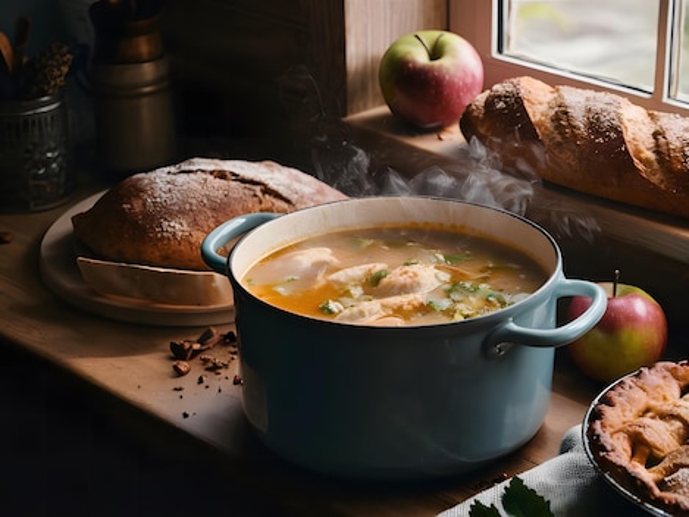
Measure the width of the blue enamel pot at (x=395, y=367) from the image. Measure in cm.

25.4 centimetres

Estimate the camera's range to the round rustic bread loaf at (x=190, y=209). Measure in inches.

64.8 inches

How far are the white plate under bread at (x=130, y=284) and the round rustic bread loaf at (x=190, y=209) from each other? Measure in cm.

8.2 centimetres

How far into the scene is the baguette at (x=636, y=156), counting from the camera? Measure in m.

1.583 metres

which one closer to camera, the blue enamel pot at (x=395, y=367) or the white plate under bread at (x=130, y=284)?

The blue enamel pot

